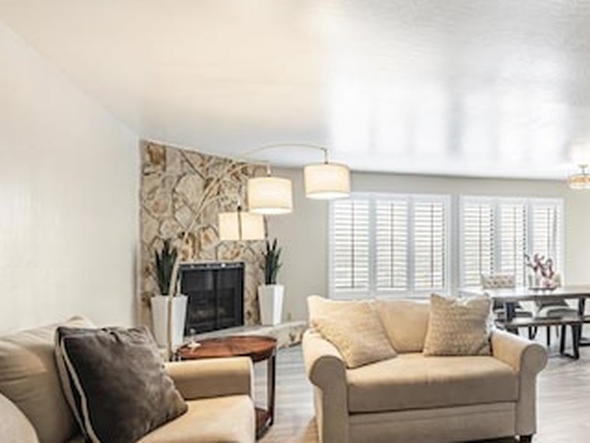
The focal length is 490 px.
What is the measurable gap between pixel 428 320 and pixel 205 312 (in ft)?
9.86

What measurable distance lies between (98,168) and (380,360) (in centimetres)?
252

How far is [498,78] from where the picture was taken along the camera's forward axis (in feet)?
9.53

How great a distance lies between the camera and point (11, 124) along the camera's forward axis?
9.29 ft

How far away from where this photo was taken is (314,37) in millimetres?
2572

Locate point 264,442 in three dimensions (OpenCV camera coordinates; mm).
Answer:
(-167, 1416, 3203)

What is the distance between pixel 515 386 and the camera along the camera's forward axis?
280 cm

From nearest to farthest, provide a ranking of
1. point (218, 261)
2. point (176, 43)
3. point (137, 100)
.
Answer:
point (176, 43) < point (137, 100) < point (218, 261)

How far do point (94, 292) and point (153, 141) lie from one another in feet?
6.21

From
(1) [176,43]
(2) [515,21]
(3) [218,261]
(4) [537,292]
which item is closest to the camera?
(2) [515,21]

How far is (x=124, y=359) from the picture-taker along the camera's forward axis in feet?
7.41

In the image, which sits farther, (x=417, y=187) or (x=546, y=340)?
(x=417, y=187)

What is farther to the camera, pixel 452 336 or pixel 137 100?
pixel 137 100

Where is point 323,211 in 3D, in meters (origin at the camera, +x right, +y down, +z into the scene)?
(0.44, -0.12, 6.70)

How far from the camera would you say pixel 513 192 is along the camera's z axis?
691 cm

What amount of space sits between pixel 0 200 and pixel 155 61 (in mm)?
1072

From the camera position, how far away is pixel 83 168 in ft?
12.5

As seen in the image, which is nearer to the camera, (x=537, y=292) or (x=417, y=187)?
(x=537, y=292)

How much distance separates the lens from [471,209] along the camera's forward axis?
6.88 metres

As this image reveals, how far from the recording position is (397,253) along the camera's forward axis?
681cm

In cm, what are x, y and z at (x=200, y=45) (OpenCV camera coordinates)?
(-45, -91, 280)

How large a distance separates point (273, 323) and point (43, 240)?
133 inches

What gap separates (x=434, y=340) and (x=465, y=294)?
11.2 feet
